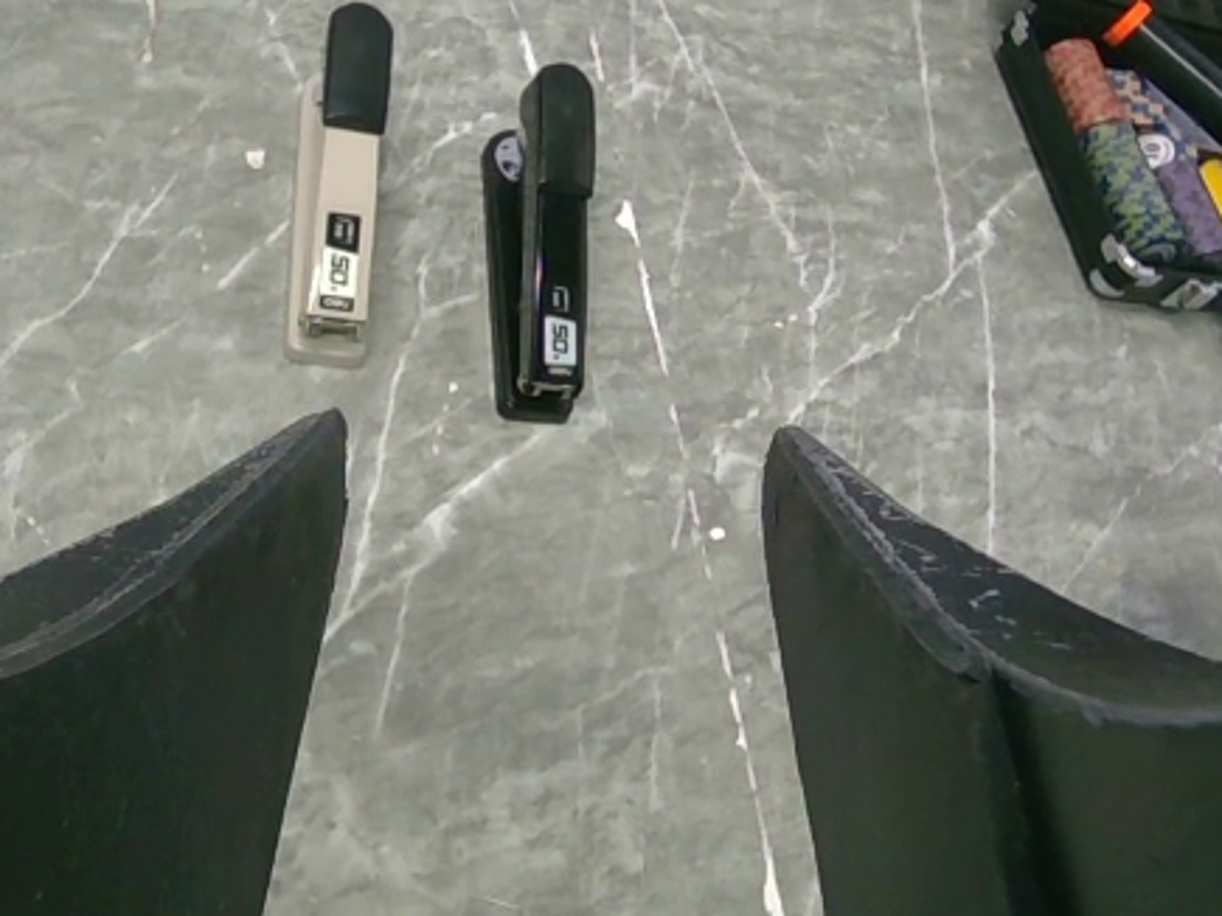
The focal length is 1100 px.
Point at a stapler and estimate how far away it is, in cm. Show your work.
Pixel: (349, 99)
Opposite edges: (321, 365), (353, 4)
Apparent size = sqrt((353 - 321)^2 + (365 - 4)^2) = 362 px
Actual size: about 15.3 cm
Distance = focal length * actual size / apparent size = 1100 * 15.3 / 362 = 46.5 cm
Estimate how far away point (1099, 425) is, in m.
0.591
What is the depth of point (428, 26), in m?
0.562
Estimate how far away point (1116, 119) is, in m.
0.674
